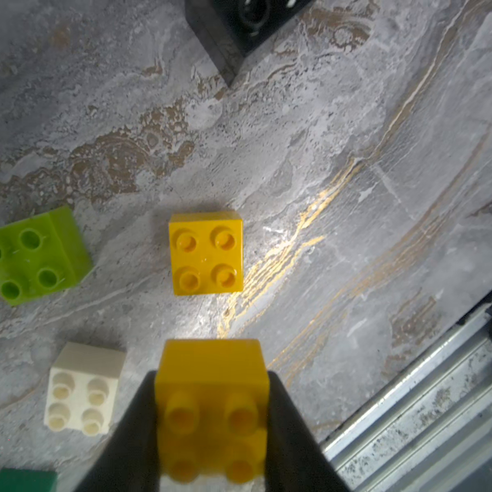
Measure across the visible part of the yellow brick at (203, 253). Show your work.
True size ≈ 3.0 cm
Opposite edges: (171, 255), (242, 251)
Size in pixels = √((242 − 171)² + (255 − 251)²) = 71 px
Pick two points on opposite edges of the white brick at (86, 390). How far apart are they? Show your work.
True size ≈ 3.2 cm
Opposite edges: (48, 384), (115, 396)
Size in pixels = √((115 − 48)² + (396 − 384)²) = 68 px
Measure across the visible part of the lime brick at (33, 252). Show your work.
True size ≈ 3.0 cm
Opposite edges: (23, 220), (47, 293)
Size in pixels = √((47 − 23)² + (293 − 220)²) = 77 px
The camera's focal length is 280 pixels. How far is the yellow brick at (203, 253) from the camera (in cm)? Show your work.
Distance = focal length × true size ÷ size in pixels = 280 × 3.0 ÷ 71 = 11.8 cm
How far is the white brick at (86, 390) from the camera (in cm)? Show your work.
Distance = focal length × true size ÷ size in pixels = 280 × 3.2 ÷ 68 = 13.2 cm
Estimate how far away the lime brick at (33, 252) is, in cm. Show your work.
Distance = focal length × true size ÷ size in pixels = 280 × 3.0 ÷ 77 = 10.9 cm
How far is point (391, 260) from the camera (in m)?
0.144
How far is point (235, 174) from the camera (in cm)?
12.9
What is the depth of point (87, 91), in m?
0.117
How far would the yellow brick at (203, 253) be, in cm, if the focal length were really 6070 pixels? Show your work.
Distance = focal length × true size ÷ size in pixels = 6070 × 3.0 ÷ 71 = 256.5 cm
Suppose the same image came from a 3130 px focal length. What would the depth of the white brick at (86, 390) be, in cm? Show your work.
Distance = focal length × true size ÷ size in pixels = 3130 × 3.2 ÷ 68 = 147.3 cm
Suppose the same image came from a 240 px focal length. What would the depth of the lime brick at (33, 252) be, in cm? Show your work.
Distance = focal length × true size ÷ size in pixels = 240 × 3.0 ÷ 77 = 9.4 cm
